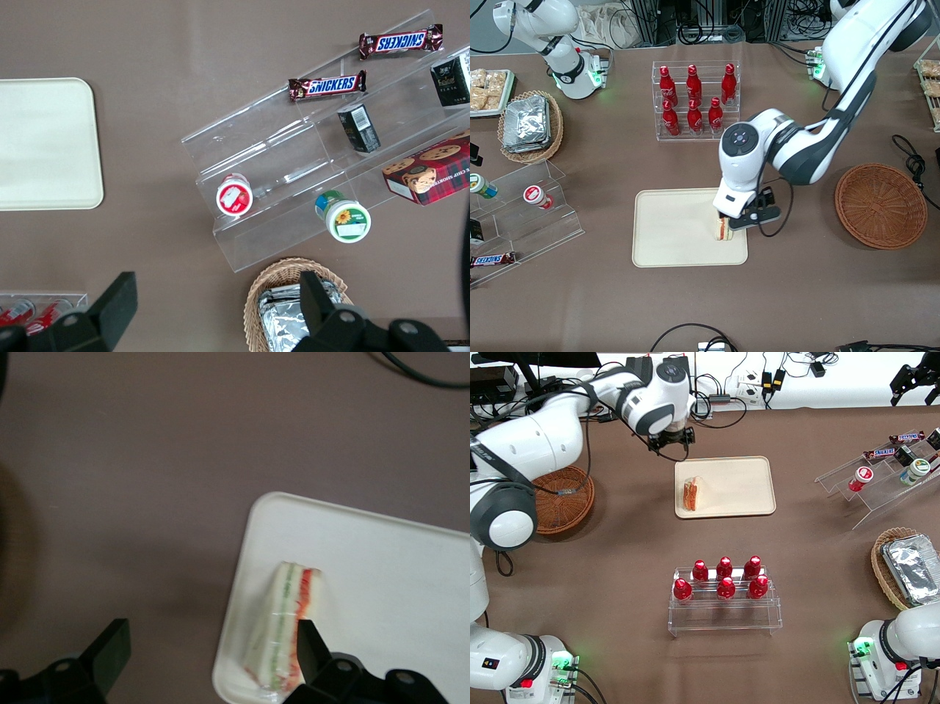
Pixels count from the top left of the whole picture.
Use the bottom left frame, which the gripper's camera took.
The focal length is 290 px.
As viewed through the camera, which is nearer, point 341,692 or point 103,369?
point 341,692

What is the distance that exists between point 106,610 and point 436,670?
41.5cm

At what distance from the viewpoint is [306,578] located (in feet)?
1.107

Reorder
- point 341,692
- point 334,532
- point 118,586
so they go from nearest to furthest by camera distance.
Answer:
point 341,692
point 334,532
point 118,586

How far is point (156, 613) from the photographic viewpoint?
1.200ft

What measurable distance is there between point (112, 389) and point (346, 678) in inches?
16.56

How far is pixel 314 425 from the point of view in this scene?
1.161ft

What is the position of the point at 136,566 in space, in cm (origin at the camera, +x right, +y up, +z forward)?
(-13.0, -4.5, 36.9)

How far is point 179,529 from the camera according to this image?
1.198 ft

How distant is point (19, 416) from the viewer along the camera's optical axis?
1.264ft

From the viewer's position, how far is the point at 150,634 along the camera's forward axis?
36.6cm

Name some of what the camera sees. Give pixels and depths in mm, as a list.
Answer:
- cream tray (396, 572): 341 mm
- sandwich (287, 627): 287 mm

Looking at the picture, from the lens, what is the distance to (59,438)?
38.0 centimetres

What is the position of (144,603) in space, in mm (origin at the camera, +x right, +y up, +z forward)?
(-119, -92, 367)

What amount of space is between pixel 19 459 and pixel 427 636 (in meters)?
0.571

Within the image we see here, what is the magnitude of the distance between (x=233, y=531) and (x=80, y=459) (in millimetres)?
227

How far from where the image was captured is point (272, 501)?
353mm
